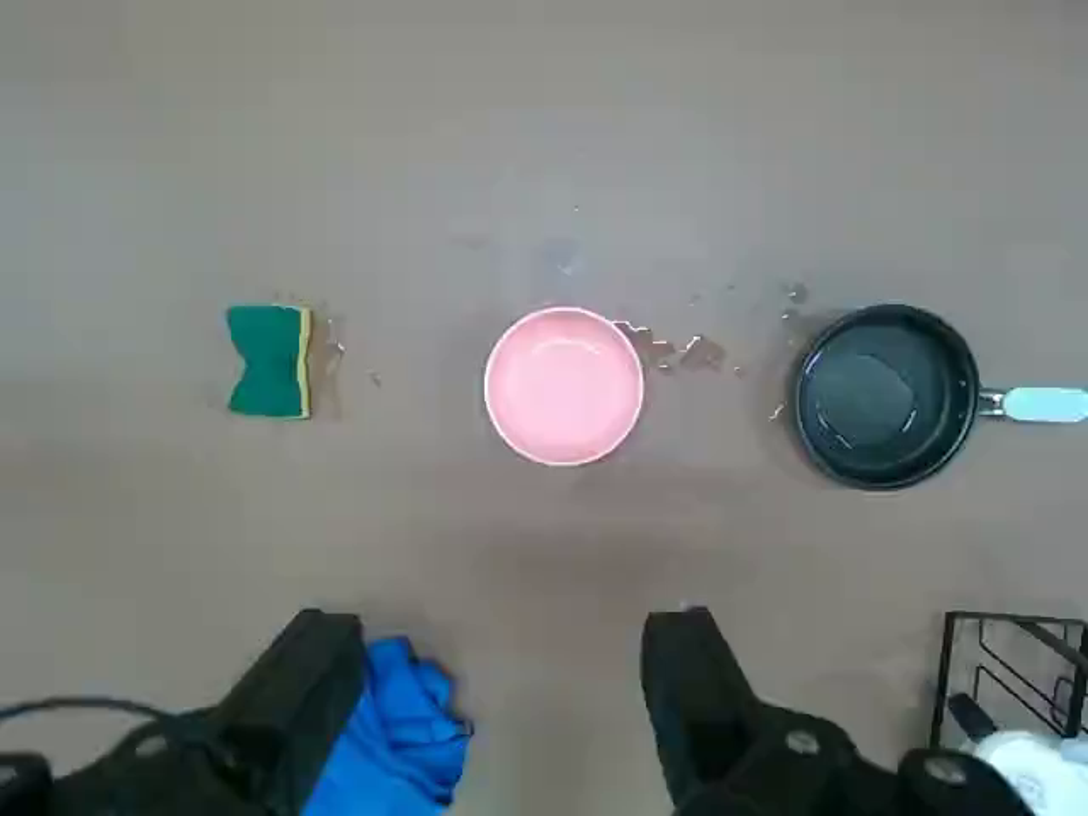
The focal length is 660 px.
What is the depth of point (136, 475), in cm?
64.2
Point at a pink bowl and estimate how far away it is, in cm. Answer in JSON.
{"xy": [565, 386], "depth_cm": 59.8}
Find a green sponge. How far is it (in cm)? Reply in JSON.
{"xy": [269, 335], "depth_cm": 59.1}
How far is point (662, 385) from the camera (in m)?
0.61
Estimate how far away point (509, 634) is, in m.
0.65
